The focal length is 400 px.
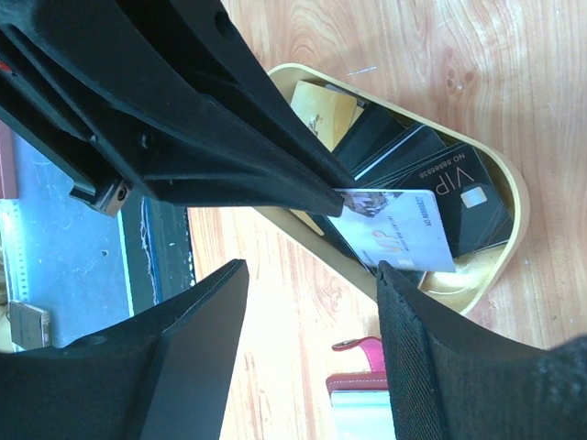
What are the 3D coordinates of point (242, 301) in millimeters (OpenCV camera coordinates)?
(-18, 29, 142)

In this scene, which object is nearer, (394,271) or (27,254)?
(394,271)

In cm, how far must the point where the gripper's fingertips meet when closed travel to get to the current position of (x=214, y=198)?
5.4

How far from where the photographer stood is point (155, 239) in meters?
0.43

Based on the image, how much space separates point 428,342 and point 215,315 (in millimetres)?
59

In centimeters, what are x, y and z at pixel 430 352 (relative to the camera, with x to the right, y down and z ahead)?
(2.4, 2.3, 6.8)

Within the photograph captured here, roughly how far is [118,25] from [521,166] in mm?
195

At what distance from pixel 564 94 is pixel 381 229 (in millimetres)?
116

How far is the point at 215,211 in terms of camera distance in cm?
37.0

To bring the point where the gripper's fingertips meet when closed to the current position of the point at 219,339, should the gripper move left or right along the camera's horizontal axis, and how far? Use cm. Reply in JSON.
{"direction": "left", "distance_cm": 2.6}

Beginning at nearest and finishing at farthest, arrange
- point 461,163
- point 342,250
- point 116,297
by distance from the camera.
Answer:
point 461,163 < point 342,250 < point 116,297

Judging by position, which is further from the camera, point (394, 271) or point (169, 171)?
point (169, 171)

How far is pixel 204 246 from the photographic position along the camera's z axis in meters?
0.38

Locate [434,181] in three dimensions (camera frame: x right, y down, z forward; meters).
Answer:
(0.073, -0.020, 0.200)

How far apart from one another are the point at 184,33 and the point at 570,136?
0.18 meters

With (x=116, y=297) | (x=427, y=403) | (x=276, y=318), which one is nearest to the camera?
(x=427, y=403)

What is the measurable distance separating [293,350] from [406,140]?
0.20m

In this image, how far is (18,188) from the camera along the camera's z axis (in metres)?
0.69

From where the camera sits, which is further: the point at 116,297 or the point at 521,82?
the point at 116,297

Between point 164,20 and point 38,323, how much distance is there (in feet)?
2.21

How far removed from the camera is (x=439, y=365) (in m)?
0.06

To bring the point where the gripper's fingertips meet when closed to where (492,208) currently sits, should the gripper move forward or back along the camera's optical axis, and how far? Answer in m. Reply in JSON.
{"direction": "forward", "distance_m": 0.036}

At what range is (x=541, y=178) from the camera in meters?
0.20

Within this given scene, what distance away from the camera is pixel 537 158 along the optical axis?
197mm

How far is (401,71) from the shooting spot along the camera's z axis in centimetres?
24.4

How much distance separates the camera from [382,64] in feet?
0.83

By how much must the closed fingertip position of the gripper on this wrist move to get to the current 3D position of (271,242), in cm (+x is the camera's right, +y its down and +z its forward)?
(-2.3, 0.0, 17.6)
